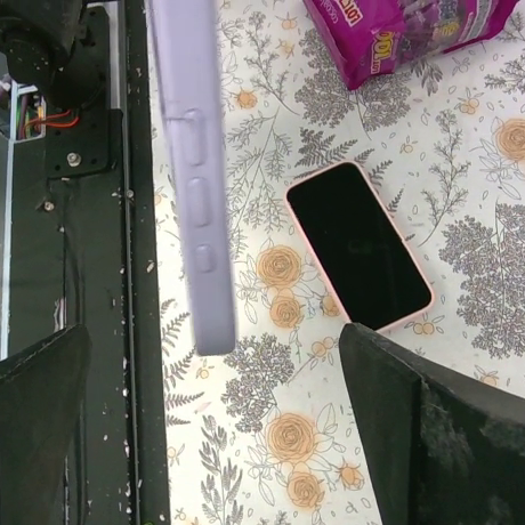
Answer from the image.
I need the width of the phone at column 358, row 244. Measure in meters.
Best guess: 0.07 m.
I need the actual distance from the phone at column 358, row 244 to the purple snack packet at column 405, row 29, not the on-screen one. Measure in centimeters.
Looks like 18 cm.
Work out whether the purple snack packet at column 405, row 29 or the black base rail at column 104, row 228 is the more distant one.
It's the black base rail.
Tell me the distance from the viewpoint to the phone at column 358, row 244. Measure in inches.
Somewhere near 15 in.
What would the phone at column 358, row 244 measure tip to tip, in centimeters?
I'd say 15 cm.
